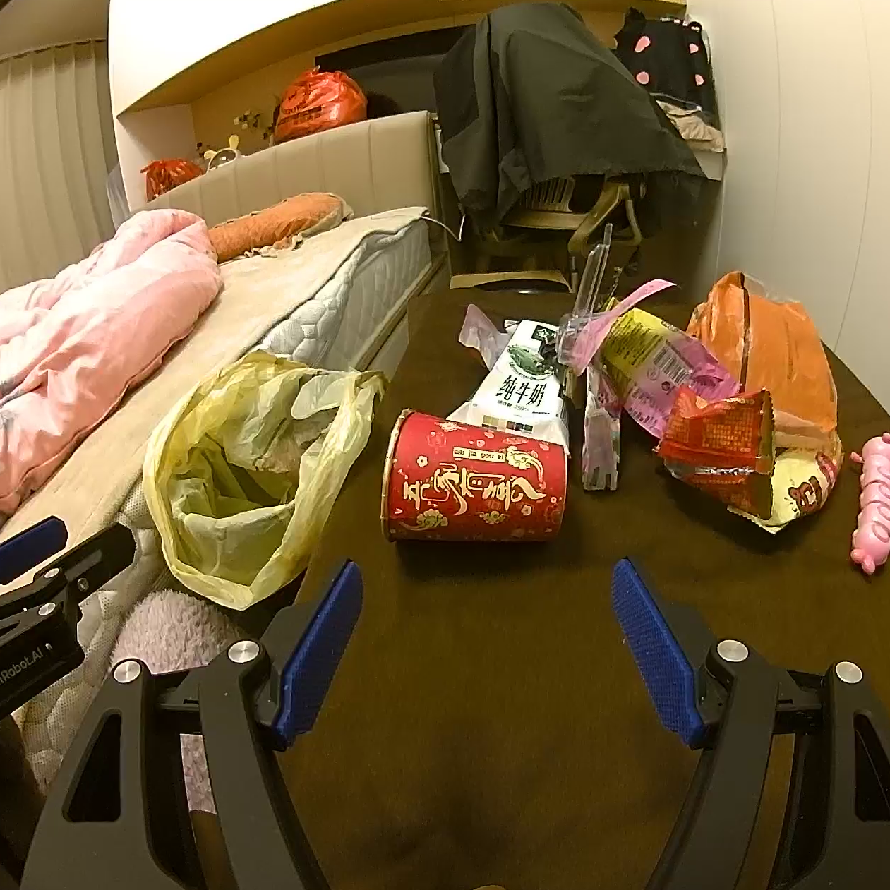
Edge to edge, the red paper cup near (457, 480) spans 55 mm.
The estimated length of the red paper cup near (457, 480) is 85 mm.
The z-distance from the camera to the orange bag near (320, 101) is 1053 mm.
The red paper cup near (457, 480) is at a depth of 198 mm.
